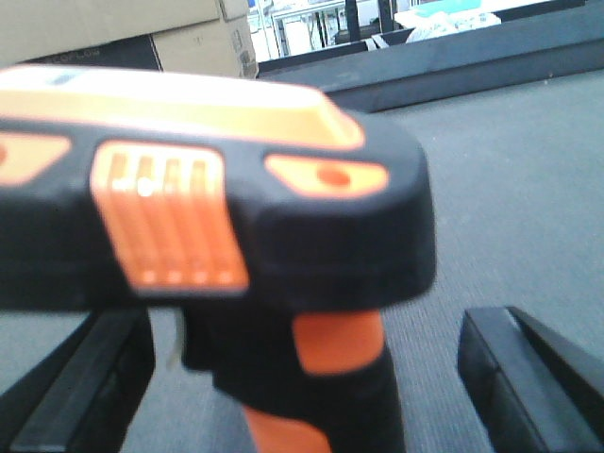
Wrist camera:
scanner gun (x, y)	(x=216, y=226)
